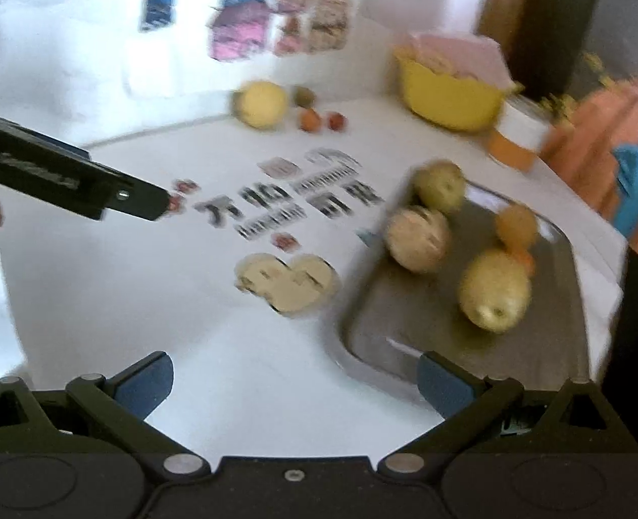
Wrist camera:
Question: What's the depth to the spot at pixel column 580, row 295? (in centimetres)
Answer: Roughly 29.3 centimetres.

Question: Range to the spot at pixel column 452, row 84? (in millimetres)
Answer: I'd estimate 483 millimetres.

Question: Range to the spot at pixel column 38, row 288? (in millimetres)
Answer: Somewhere near 210 millimetres.

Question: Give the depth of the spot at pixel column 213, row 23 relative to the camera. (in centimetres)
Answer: It's about 34.2 centimetres away.

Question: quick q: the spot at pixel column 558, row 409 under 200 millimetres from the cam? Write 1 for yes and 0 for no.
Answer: 1

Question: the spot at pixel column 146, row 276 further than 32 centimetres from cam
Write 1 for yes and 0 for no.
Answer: 0

